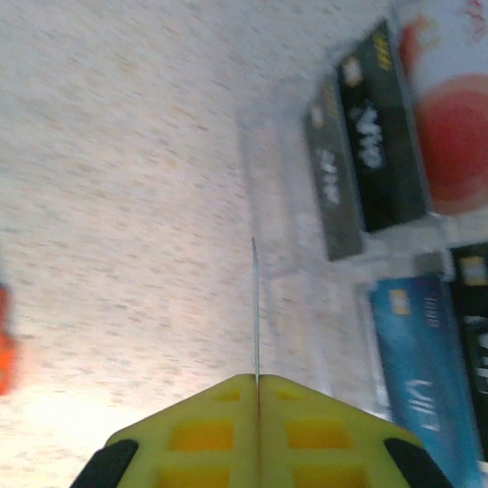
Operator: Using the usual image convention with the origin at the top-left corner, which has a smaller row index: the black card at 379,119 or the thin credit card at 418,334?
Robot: The black card
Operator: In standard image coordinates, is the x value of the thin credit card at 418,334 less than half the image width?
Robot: No
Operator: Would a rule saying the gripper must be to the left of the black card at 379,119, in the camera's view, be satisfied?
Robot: Yes
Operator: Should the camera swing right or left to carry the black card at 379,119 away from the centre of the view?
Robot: Left
